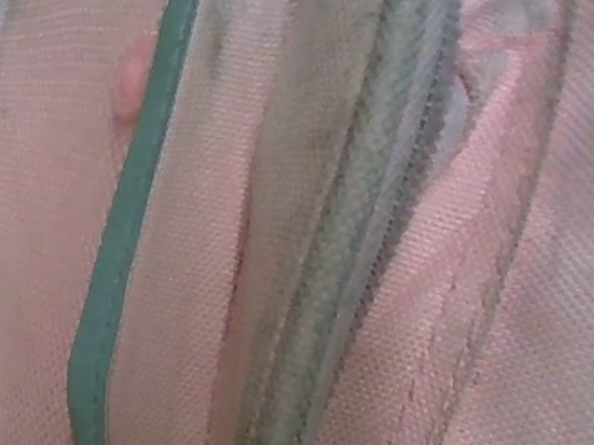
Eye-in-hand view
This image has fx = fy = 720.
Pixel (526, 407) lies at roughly 96 millimetres from the camera.
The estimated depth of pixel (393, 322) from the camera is 102 millimetres.
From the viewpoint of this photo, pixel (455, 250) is 105 millimetres away.
